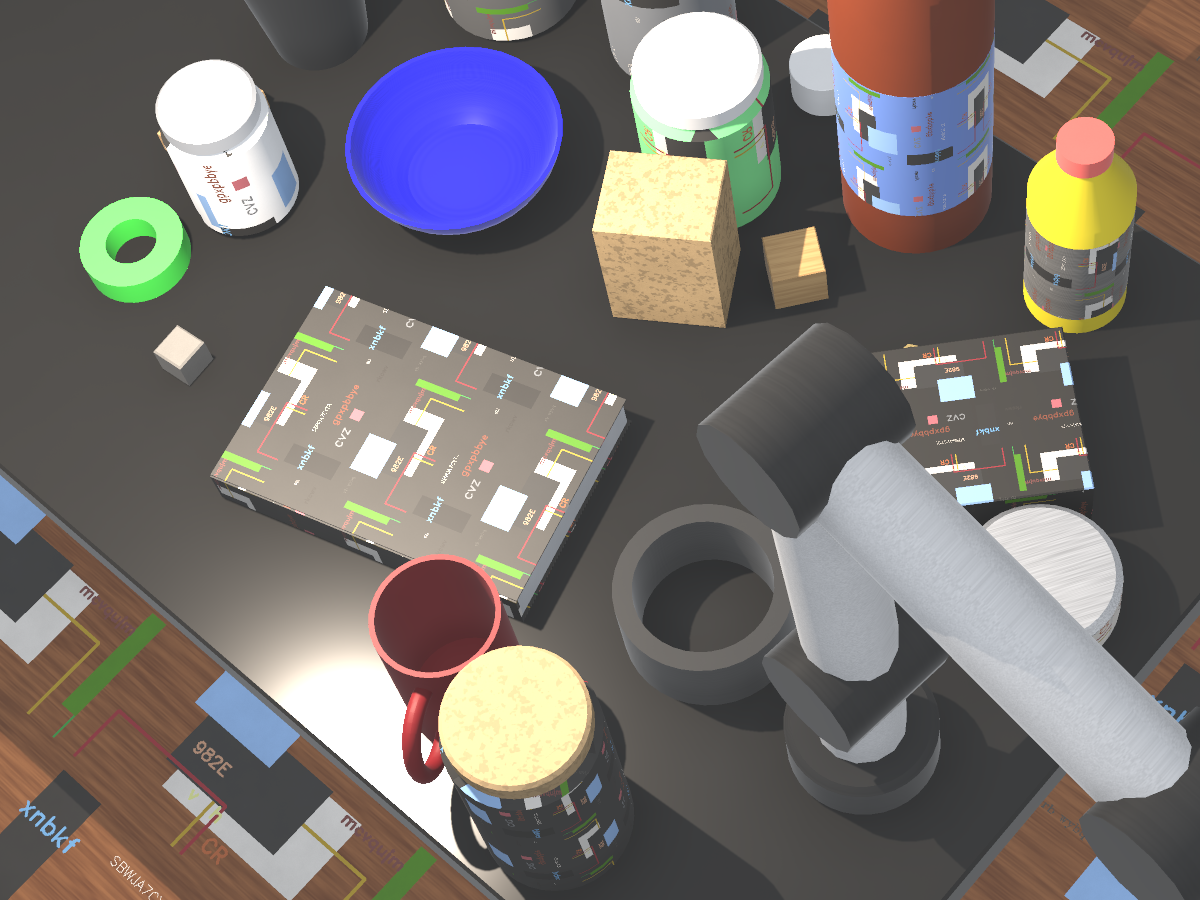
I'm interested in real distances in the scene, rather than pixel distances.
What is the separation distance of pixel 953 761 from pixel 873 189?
329 mm

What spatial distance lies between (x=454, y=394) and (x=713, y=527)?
0.589ft

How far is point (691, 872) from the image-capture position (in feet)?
4.216

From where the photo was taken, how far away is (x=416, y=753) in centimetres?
125.2

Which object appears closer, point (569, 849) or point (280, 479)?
point (569, 849)

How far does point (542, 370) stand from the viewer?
4.617ft

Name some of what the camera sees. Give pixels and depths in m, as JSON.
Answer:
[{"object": "cube", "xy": [795, 267], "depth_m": 1.411}, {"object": "mug", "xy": [433, 636], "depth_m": 1.345}]

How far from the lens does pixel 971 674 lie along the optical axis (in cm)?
101.6

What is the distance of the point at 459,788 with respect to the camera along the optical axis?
46.68 inches

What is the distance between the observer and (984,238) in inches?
56.71

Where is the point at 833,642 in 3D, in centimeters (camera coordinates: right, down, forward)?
(10.8, 8.9, 113.8)

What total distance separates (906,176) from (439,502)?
31.7 centimetres

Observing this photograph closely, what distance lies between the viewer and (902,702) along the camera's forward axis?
122.9 centimetres

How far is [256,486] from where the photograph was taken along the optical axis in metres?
1.396

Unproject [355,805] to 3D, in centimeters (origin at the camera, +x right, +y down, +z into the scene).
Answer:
(-20.9, 30.3, 210.4)

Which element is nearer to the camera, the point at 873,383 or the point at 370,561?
the point at 873,383

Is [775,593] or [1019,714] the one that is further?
[775,593]

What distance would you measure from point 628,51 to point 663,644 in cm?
39.9
